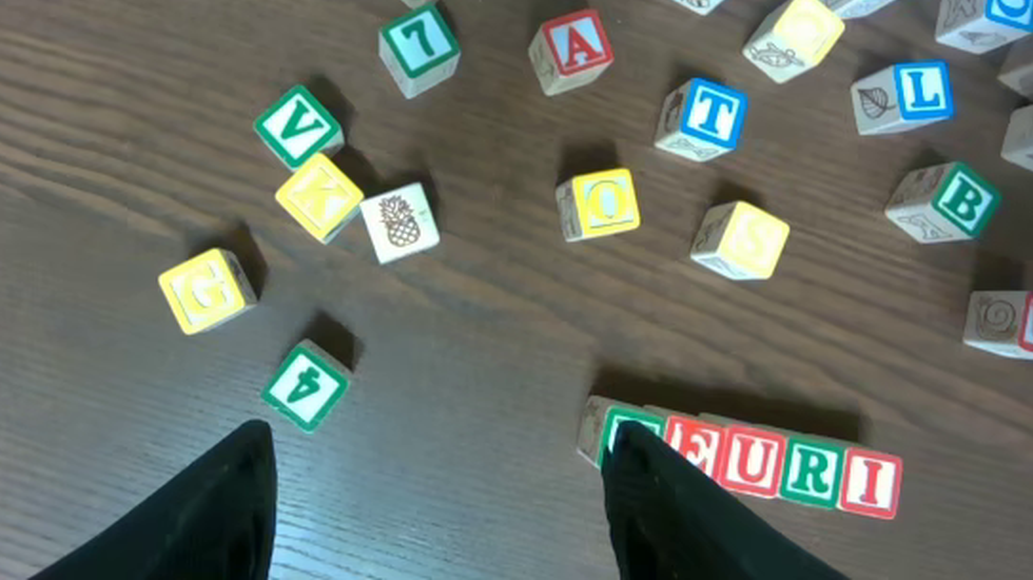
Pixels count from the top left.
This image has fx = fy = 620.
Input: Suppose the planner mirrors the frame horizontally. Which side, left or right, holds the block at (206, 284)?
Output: right
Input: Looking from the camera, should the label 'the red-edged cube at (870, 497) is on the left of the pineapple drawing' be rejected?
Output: yes
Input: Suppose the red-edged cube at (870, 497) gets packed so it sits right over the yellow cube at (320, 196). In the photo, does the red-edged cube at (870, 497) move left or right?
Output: left
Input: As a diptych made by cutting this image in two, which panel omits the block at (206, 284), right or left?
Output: right
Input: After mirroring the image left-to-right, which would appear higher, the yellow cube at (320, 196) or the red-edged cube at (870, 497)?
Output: the yellow cube
